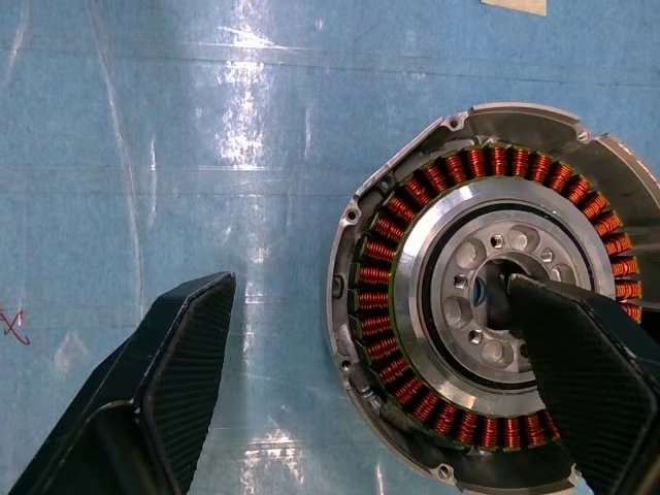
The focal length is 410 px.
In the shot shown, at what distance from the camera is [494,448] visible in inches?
4.10

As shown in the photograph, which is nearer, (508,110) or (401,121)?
(508,110)

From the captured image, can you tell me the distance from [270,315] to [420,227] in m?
0.051

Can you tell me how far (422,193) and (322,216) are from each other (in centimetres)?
3.5

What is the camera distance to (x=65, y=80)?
0.117 metres

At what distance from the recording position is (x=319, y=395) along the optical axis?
0.404 ft

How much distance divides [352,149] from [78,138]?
0.263 ft

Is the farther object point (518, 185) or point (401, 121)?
point (401, 121)

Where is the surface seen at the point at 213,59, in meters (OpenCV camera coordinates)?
(-0.034, -0.058, 0.123)

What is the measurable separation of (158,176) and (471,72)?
10.7 cm

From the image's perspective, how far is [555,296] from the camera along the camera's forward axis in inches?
3.15

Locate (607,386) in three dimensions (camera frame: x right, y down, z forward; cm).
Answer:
(4.6, 2.2, 6.6)

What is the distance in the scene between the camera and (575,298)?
75 mm

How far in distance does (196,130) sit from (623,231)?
12.5cm

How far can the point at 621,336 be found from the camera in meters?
0.066

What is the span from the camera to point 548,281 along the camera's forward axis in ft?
0.283

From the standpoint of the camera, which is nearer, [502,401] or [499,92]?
[502,401]

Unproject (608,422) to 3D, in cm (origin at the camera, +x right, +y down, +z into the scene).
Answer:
(4.6, 2.8, 6.5)

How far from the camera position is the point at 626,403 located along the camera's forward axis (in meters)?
0.061

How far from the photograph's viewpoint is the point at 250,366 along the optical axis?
12.0 cm
